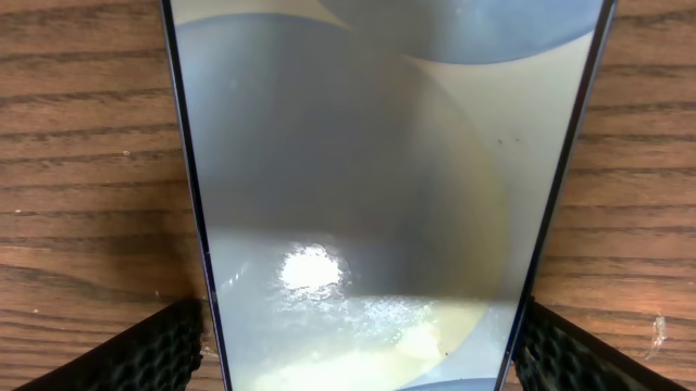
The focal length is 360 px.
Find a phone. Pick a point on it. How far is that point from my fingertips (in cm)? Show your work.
Where the fingertips would meet: pixel (345, 321), depth ≈ 9.5 cm
Phone: pixel (381, 113), depth ≈ 7.1 cm
Forward = object depth - fingertip depth = 7.1 - 9.5 = -2.4 cm
Right of the fingertips ≈ 0.7 cm
Down from the fingertips ≈ -5.0 cm
Total distance = √(forward² + right² + down²) = √((-2.4)² + 0.7² + (-5.0)²) = 5.6 cm
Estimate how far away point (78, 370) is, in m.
0.060
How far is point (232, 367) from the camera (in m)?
0.100
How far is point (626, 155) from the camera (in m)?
0.078
